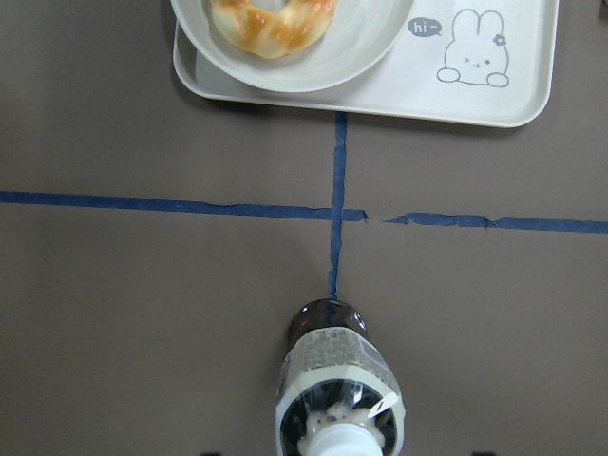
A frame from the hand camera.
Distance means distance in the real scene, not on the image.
The spot at pixel [346, 210] and the spot at pixel [389, 317] are 0.099 m apart.
As far as I can tell, the spot at pixel [389, 317] is 0.374 m from the camera.
The spot at pixel [65, 192] lies at a distance from the spot at pixel [77, 238] of about 0.041 m.
